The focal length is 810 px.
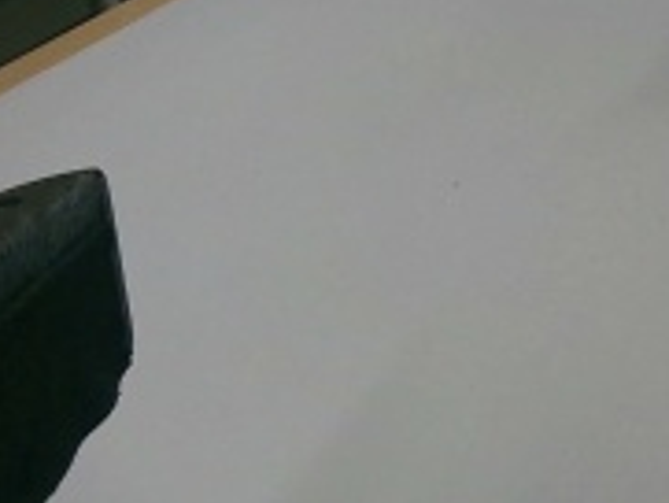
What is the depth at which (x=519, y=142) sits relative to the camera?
29.4cm

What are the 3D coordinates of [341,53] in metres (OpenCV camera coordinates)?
(0.005, -0.097, 0.395)

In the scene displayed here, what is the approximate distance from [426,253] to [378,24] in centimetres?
19.2

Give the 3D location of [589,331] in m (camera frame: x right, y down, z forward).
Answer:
(0.070, 0.022, 0.213)

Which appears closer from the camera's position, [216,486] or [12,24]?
[216,486]

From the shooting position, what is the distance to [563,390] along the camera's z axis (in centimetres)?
20.1

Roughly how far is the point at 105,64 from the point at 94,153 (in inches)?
3.98

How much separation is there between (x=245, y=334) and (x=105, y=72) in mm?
252

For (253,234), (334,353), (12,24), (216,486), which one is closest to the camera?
(216,486)

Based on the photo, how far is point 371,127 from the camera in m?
0.332

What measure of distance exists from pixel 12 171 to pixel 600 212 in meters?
0.264

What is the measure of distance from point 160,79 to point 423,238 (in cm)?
21.5

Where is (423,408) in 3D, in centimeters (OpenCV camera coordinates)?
(2.4, 4.1, 21.0)

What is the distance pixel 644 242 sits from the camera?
0.769 ft

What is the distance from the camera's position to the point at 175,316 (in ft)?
0.884

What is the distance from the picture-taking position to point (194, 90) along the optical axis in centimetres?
40.4

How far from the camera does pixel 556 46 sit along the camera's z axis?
347 millimetres

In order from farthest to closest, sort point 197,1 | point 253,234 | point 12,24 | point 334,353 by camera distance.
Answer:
point 12,24
point 197,1
point 253,234
point 334,353

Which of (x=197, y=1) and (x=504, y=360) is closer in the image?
(x=504, y=360)

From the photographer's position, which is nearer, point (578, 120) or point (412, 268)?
point (412, 268)

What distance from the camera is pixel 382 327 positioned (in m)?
0.238

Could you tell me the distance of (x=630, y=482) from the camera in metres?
0.176

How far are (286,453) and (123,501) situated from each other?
0.043 meters
